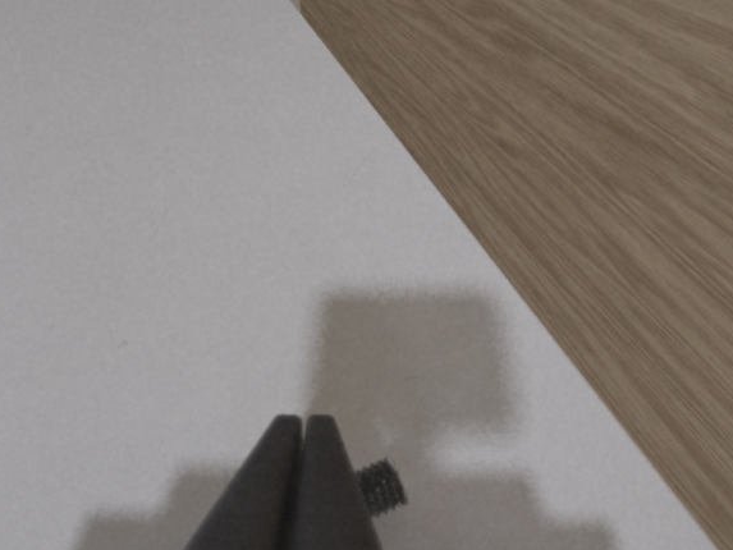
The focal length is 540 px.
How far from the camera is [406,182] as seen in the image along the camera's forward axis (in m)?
0.233

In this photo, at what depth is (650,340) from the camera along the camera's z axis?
47.7 cm

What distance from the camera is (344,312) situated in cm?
18.2

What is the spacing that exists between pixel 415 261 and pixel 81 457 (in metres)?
0.122

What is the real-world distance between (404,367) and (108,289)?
0.357 feet

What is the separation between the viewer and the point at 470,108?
2.177 feet

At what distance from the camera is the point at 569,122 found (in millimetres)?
498

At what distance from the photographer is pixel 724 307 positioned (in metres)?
0.396

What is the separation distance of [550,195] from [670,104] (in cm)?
17.2

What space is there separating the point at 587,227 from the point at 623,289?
0.218 feet

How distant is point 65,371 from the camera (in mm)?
167

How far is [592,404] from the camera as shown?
0.157 meters

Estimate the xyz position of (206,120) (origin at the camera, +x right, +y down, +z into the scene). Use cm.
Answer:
(-8.1, -7.8, 27.1)

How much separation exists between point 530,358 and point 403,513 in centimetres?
6.2

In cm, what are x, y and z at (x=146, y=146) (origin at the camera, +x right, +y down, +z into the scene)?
(-10.5, -6.2, 25.6)

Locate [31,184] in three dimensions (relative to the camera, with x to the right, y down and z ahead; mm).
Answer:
(-148, -40, 235)

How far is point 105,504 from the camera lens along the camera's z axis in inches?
5.44
